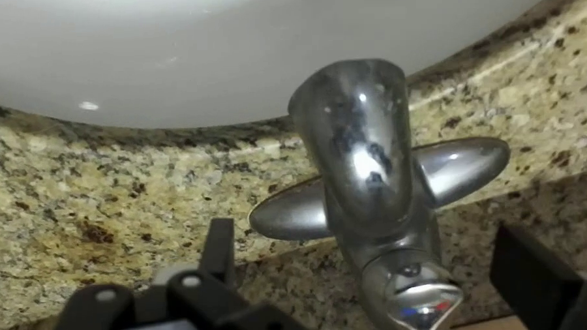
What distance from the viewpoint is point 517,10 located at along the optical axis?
23.9 cm

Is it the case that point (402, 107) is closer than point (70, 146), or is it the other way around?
point (402, 107)

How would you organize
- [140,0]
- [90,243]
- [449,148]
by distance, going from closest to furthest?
[140,0]
[449,148]
[90,243]

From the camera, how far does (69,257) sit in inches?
12.94

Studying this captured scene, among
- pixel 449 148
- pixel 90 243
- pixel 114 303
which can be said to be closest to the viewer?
pixel 114 303

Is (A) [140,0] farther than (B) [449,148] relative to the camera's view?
No

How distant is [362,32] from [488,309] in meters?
0.18

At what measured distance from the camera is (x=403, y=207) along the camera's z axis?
19.6 centimetres

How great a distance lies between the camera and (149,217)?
12.07 inches

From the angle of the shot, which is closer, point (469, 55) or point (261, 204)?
point (469, 55)

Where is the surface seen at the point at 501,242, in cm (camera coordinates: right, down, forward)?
(6.8, 2.5, 15.7)

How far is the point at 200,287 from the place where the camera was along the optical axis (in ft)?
0.36

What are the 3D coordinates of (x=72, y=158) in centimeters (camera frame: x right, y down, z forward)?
(-12.1, -0.4, 26.0)

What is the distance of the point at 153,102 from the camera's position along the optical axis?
26.4 centimetres

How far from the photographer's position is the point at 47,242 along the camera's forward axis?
31.3 centimetres

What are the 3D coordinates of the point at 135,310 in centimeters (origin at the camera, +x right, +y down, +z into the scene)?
(-3.6, 3.4, 10.8)

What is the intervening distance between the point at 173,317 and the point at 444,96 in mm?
200

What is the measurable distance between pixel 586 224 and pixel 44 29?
1.090ft

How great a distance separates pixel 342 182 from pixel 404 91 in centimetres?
4.0

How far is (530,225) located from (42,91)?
30.5 centimetres

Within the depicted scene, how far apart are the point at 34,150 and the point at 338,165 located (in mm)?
173

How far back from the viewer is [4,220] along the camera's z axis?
0.955ft

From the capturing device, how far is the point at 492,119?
27.8cm
